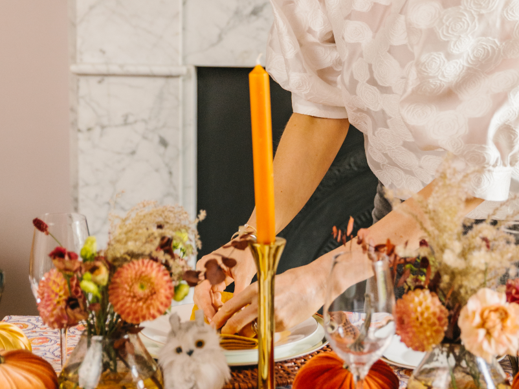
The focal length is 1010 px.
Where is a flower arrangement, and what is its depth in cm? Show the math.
Position in the image: (466, 272)
Edges: (440, 167), (494, 356)
Span in the image = √((494 − 440)² + (356 − 167)²) = 197 px
Actual span ≈ 23.2 cm
Depth = focal length × actual span ÷ span in the image = 1010 × 23.2 ÷ 197 = 118.9 cm
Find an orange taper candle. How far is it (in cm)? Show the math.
Position in the image: (263, 153)
Edges: (257, 64), (267, 243)
Span in the image = √((267 − 257)² + (243 − 64)²) = 179 px
Actual span ≈ 21.2 cm
Depth = focal length × actual span ÷ span in the image = 1010 × 21.2 ÷ 179 = 119.6 cm
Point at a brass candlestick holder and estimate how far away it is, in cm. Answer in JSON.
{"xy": [268, 331], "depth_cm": 124.3}
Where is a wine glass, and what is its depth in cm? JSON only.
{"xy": [359, 323], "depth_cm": 117.2}
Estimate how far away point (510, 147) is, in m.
1.527
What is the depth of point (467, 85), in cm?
153.0
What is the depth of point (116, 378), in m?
1.252
